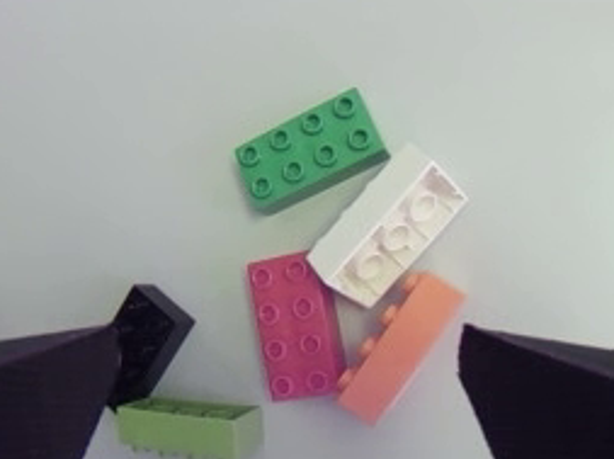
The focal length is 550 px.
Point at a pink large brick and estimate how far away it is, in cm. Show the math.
Location: (294, 299)
Edge pixels: (284, 255), (310, 396)
Size in the image = √((310 − 284)² + (396 − 255)²) = 143 px
Physical size ≈ 6.1 cm
Distance = focal length × physical size / size in the image = 550 × 6.1 / 143 = 23.5 cm
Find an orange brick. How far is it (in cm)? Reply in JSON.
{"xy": [418, 319], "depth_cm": 20.3}
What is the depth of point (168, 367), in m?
0.268
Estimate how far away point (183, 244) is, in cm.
27.6
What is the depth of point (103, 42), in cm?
31.5
